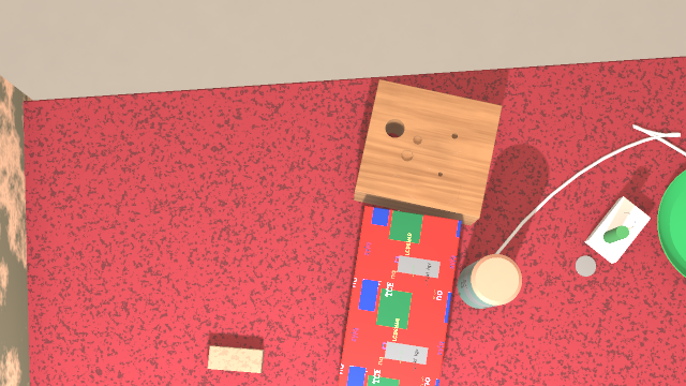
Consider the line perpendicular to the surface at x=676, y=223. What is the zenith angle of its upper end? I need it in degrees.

approx. 0 degrees

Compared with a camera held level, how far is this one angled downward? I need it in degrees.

approx. 82 degrees

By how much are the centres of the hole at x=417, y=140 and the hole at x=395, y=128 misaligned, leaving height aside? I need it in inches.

approx. 1.1 inches

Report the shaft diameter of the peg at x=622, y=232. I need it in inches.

approx. 0.6 inches

